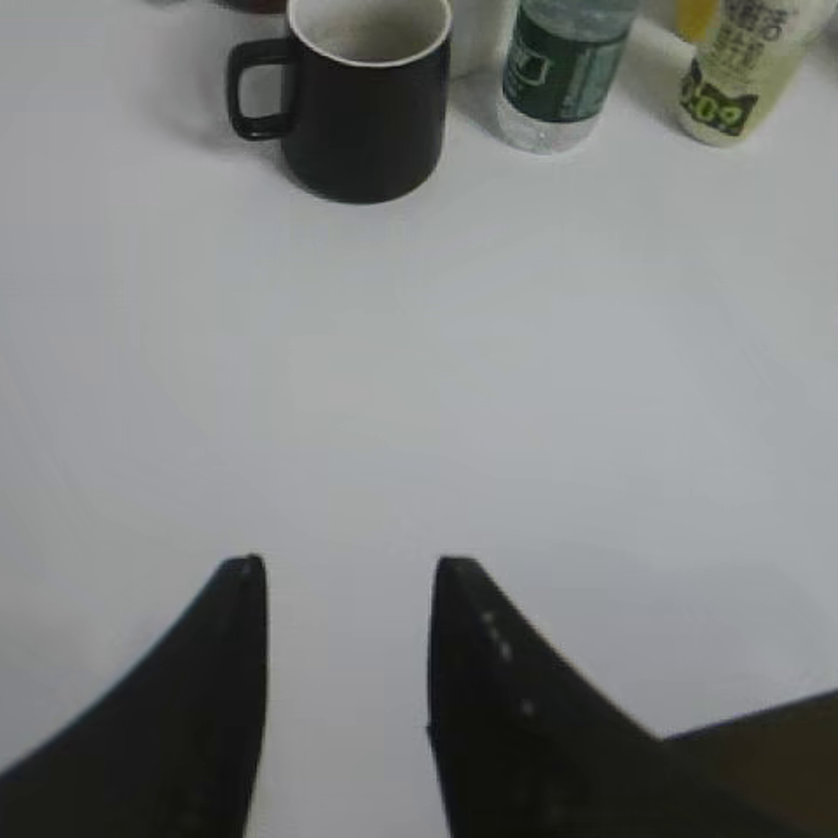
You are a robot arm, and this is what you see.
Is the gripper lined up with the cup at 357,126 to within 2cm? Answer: No
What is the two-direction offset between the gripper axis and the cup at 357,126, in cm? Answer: 0.9cm right; 4.5cm up.
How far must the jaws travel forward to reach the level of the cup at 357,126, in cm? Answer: 33.5cm forward.
